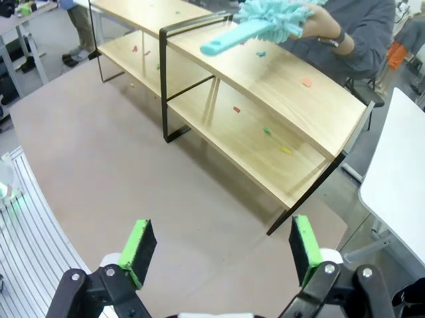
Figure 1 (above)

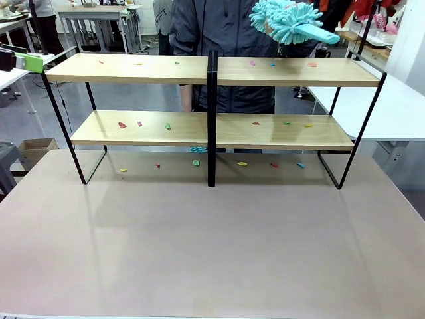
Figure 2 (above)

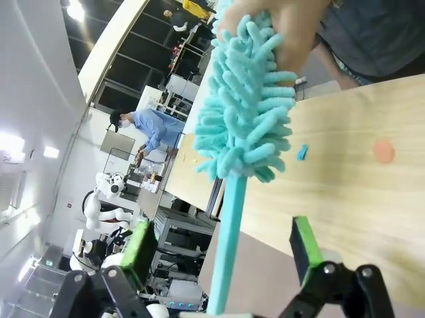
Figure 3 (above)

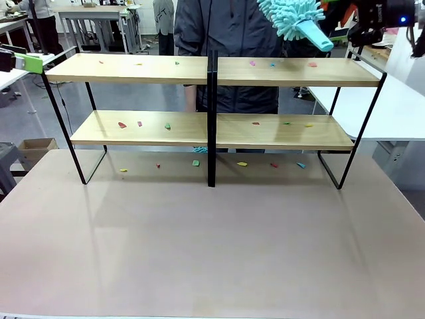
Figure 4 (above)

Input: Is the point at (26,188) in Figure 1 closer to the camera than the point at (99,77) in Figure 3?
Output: yep
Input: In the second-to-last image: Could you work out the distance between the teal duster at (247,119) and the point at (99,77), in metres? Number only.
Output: 5.644
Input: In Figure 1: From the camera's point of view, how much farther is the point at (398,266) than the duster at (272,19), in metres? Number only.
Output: 0.994
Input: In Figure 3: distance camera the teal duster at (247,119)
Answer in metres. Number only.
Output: 0.154
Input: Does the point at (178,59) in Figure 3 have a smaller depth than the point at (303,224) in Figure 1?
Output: nope
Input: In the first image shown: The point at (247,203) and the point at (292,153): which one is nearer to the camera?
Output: point at (292,153)
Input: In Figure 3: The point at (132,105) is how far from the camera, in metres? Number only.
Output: 5.661
